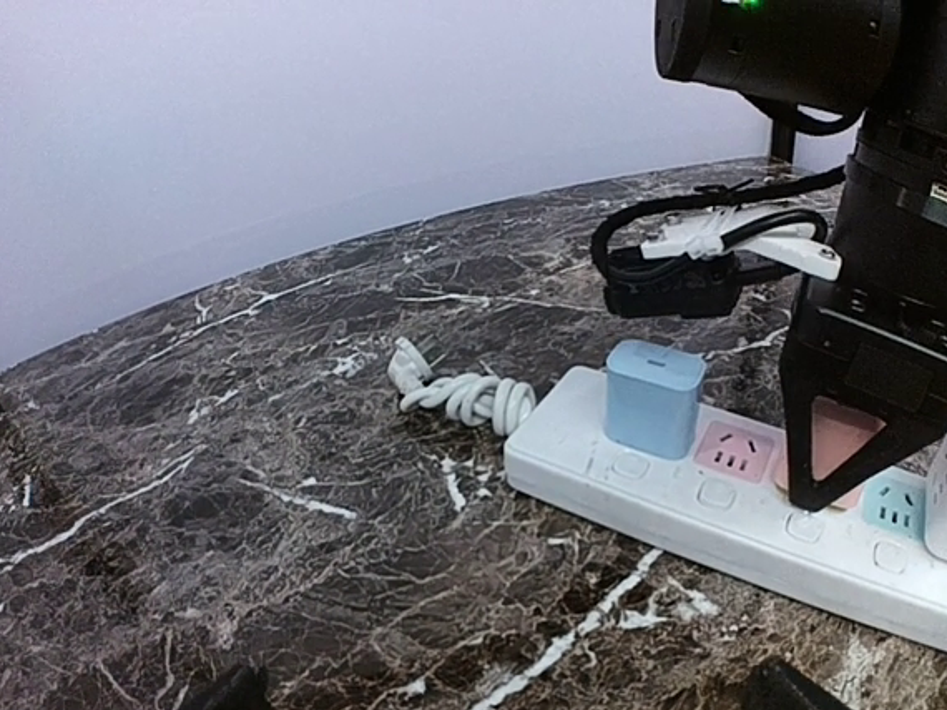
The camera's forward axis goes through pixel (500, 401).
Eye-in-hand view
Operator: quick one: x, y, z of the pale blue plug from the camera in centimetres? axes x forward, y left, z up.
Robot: (23.4, -6.4, 0.8)
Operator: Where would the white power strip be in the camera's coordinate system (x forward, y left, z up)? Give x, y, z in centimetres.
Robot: (22.0, -9.6, -5.0)
